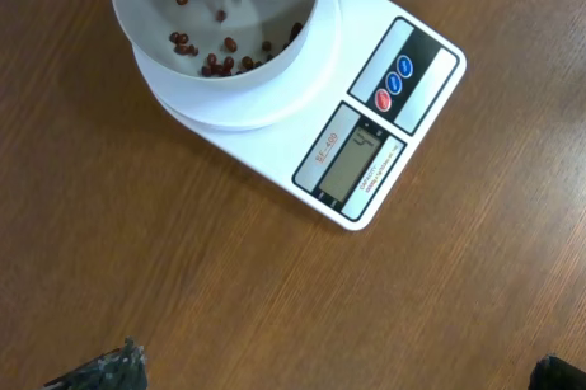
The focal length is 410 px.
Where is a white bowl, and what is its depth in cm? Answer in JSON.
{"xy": [259, 20], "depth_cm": 27.3}
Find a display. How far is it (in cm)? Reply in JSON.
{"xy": [359, 151], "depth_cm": 29.2}
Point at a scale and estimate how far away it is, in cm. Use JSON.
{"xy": [324, 127], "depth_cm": 28.9}
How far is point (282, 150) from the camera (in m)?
0.29
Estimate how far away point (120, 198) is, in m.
0.31
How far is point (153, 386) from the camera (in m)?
0.30
